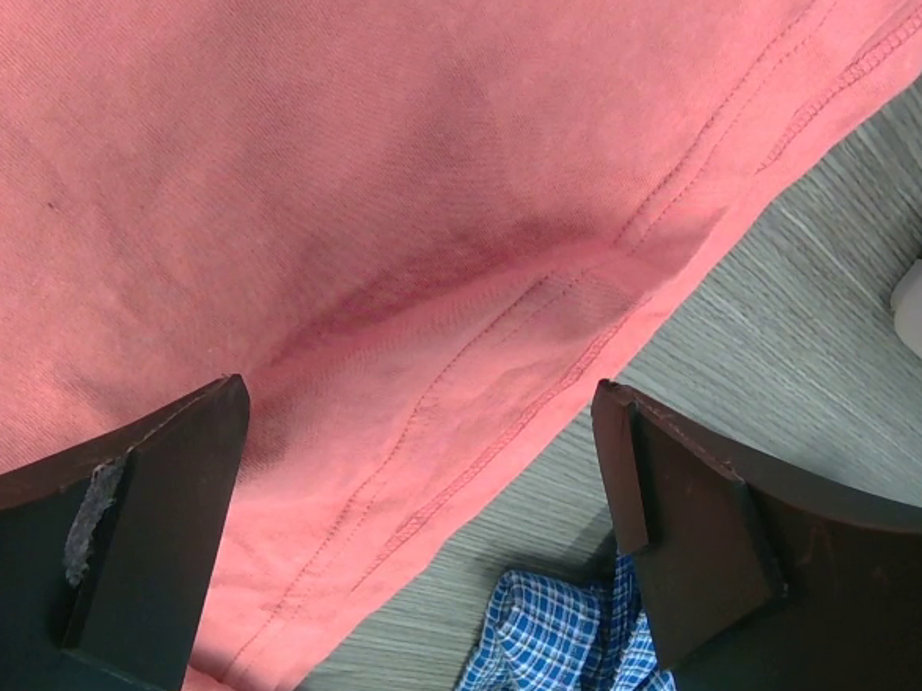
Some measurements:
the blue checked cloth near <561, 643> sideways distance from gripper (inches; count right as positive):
1.9
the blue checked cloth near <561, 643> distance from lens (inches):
8.5
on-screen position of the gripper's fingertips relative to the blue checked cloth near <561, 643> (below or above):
above
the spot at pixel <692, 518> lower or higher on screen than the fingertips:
lower
